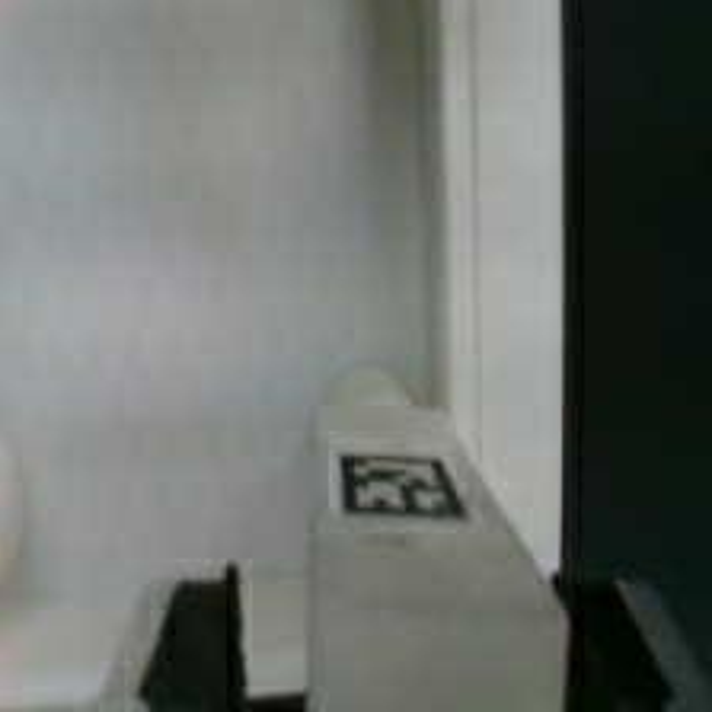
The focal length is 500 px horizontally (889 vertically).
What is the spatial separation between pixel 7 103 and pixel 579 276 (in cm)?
16.4

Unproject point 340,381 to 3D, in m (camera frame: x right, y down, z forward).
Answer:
(-0.005, 0.004, 0.149)

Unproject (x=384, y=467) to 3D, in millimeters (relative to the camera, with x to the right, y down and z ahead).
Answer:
(5, 11, 87)

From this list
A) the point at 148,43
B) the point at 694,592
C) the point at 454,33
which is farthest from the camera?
the point at 694,592

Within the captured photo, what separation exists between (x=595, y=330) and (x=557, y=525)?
4.4cm

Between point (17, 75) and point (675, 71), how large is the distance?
18.6cm

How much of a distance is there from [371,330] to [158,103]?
0.227 ft

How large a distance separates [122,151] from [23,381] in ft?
0.15

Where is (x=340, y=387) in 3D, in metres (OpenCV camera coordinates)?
(-0.005, 0.005, 0.148)

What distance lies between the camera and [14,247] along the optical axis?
0.14 metres

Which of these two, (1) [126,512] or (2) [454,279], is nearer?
(2) [454,279]

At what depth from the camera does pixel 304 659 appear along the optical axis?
0.418ft

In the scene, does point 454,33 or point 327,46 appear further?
point 327,46

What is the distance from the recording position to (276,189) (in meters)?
0.14

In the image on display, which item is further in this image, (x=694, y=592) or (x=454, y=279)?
(x=694, y=592)

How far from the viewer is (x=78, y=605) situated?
0.495 feet

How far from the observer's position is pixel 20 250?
140 millimetres

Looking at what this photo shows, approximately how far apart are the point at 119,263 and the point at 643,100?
153 millimetres

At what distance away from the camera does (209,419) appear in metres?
0.15

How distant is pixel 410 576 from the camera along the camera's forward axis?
0.223 feet

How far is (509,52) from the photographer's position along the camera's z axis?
117mm

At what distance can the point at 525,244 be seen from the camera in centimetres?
12.1

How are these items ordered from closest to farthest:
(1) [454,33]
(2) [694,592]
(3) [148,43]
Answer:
(1) [454,33], (3) [148,43], (2) [694,592]
